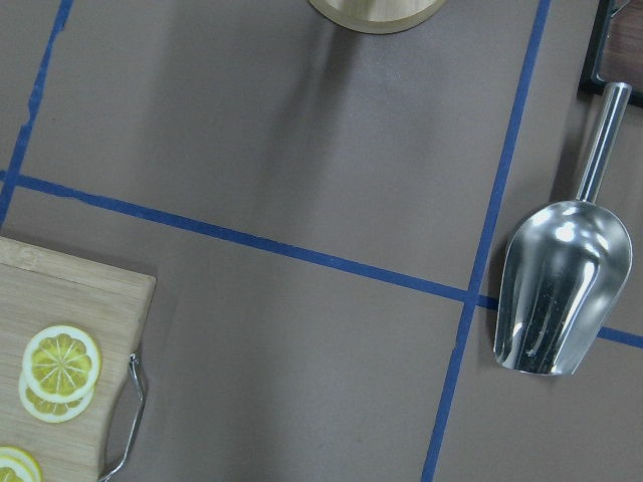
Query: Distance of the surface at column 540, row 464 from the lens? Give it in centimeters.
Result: 39.2
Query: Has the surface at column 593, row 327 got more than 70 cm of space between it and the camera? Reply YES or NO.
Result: NO
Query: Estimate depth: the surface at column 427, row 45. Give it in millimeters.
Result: 405
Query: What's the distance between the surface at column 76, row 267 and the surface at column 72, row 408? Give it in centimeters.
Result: 10.9
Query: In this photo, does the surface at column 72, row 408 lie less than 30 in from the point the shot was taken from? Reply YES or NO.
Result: YES
